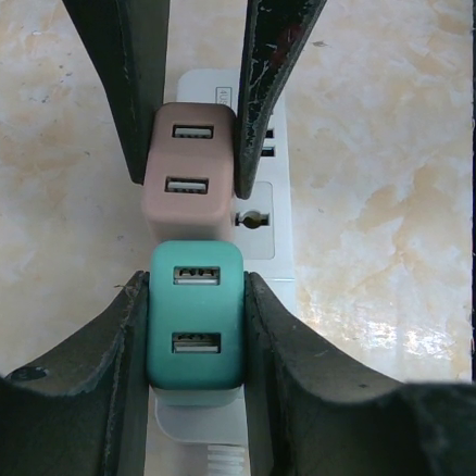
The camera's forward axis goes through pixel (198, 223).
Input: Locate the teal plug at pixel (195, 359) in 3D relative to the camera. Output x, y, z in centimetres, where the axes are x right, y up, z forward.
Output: (-0.1, -3.3, 11.6)
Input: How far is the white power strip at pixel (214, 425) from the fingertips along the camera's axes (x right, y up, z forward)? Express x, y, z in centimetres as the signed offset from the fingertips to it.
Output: (0.6, -5.6, 2.5)
